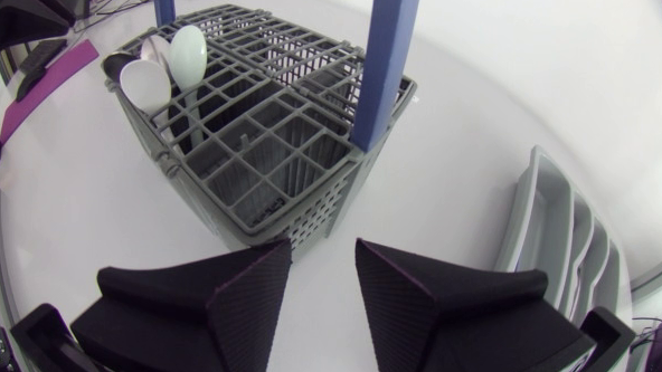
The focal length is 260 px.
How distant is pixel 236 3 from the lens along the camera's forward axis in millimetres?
497

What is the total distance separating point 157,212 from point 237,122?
163 millimetres

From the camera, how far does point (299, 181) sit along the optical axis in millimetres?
101

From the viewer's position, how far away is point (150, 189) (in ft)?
0.681

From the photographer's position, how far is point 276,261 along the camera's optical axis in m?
0.079

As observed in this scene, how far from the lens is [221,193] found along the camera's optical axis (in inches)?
3.63

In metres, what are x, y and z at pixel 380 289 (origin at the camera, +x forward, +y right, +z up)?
(0.077, 0.016, -0.034)

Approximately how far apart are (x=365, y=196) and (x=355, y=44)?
1.085ft

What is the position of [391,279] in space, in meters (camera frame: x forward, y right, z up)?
(0.068, 0.017, -0.027)

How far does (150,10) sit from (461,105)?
0.850 meters

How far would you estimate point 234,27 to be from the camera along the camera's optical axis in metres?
0.164

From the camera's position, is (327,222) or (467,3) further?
(467,3)

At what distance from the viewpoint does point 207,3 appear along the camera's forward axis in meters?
0.493

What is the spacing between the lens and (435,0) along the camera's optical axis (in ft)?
1.403

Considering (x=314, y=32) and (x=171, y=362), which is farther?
(x=314, y=32)

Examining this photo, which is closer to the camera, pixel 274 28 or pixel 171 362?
pixel 171 362

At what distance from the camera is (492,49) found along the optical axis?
1.401ft

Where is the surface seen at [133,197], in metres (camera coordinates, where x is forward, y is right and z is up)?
(0.199, -0.197, -0.013)

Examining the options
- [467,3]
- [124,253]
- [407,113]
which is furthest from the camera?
[467,3]

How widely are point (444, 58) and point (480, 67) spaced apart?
0.098m

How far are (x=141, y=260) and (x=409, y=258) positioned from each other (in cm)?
21.7

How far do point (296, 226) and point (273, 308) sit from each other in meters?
0.034

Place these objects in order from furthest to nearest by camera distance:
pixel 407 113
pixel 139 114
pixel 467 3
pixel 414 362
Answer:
pixel 467 3 → pixel 407 113 → pixel 139 114 → pixel 414 362
